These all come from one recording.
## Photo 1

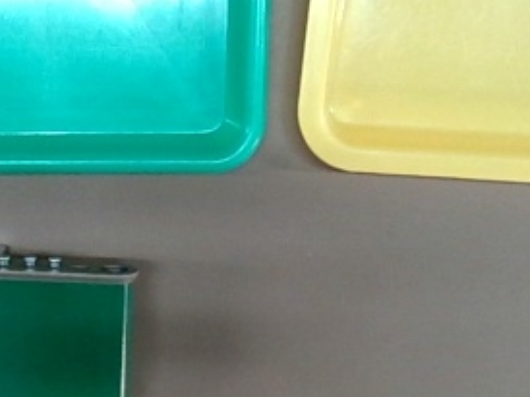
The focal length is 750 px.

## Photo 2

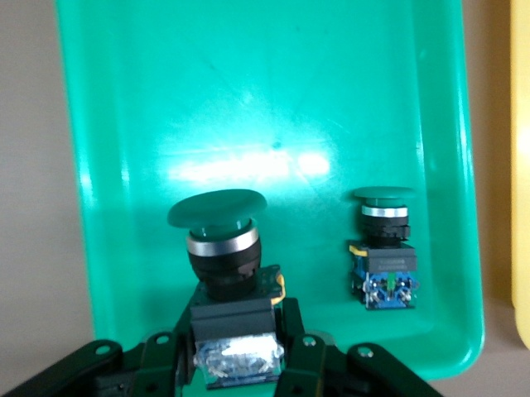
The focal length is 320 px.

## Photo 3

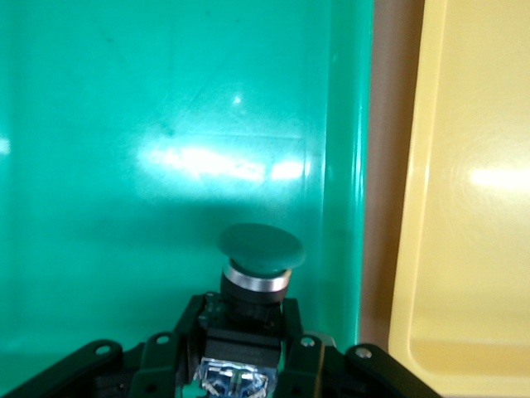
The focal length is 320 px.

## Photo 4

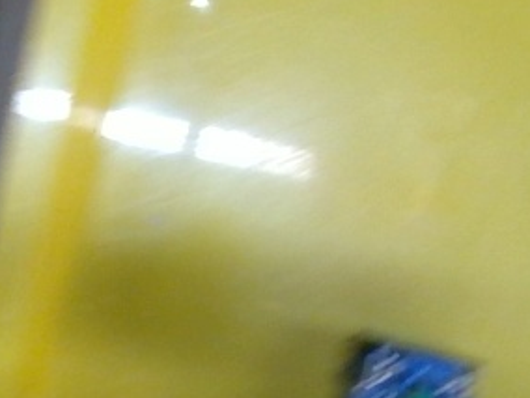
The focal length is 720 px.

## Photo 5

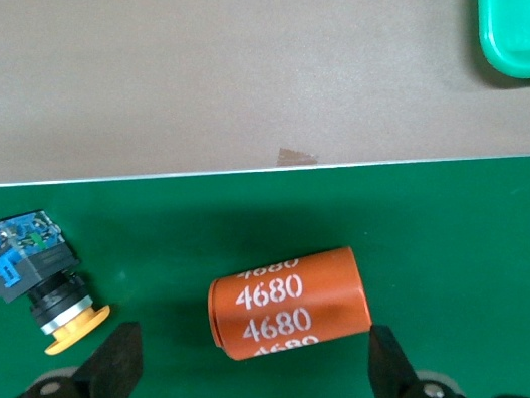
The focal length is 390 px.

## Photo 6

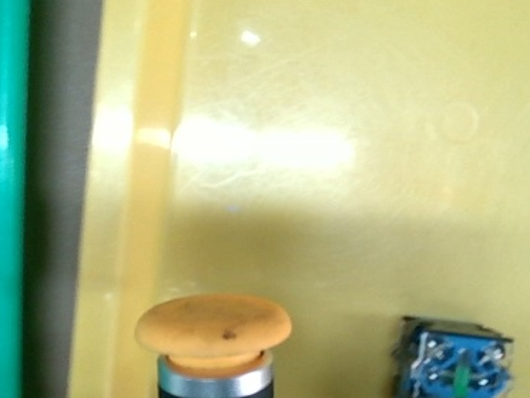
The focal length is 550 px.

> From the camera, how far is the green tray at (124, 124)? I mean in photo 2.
Approx. 217 mm.
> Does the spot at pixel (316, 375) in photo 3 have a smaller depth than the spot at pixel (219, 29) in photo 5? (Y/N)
Y.
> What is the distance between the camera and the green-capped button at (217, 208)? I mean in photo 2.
Approx. 140 mm.
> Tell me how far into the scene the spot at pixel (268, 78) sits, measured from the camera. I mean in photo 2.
Approx. 223 mm.
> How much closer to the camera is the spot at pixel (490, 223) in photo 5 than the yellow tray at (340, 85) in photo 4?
37 mm.
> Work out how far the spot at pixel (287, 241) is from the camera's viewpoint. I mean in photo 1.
Approx. 484 mm.
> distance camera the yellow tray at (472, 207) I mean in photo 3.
Approx. 236 mm.
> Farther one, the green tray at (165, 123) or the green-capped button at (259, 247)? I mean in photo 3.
The green tray.
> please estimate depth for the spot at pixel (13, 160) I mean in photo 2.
Approx. 213 mm.
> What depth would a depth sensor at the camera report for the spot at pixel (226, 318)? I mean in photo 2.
Approx. 127 mm.
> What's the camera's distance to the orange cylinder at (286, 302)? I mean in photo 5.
Approx. 195 mm.
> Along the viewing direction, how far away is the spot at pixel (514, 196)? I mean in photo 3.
Approx. 240 mm.
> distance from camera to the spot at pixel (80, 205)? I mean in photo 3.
Approx. 207 mm.
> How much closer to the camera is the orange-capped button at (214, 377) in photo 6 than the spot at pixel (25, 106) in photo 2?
84 mm.
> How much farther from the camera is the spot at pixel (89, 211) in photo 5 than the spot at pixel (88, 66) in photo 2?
34 mm.
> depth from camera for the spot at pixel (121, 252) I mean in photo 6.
Approx. 189 mm.
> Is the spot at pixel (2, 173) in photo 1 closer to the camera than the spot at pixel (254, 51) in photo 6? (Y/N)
N.
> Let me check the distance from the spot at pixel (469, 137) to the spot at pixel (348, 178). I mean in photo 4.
Approx. 44 mm.
